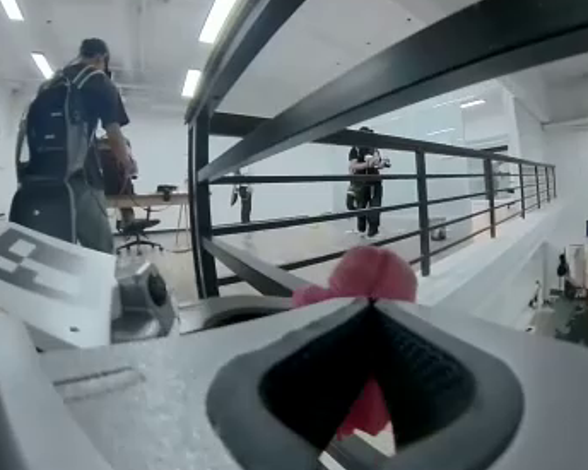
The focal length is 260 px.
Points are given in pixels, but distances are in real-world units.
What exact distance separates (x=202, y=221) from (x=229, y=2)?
2710 mm

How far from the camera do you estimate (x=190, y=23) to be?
3.221 m

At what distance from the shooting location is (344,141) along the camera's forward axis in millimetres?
1102

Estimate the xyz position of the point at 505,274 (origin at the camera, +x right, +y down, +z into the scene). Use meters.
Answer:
(1.670, 0.415, 1.692)

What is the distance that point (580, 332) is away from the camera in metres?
2.350

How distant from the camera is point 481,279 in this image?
4.550 feet

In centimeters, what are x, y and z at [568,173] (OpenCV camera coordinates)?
(631.5, -111.6, 376.0)

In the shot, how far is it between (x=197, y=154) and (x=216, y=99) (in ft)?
0.564

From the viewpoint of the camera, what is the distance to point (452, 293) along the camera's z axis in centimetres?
118.7

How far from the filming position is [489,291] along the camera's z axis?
5.036ft

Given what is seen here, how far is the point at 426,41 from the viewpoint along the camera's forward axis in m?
0.103

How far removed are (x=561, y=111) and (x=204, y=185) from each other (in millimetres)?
7396

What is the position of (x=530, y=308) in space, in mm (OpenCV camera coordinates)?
(3379, 1337, 2886)

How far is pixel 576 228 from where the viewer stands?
3.827 m

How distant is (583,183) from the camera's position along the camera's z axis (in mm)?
3490

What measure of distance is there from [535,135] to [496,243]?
403.2 centimetres
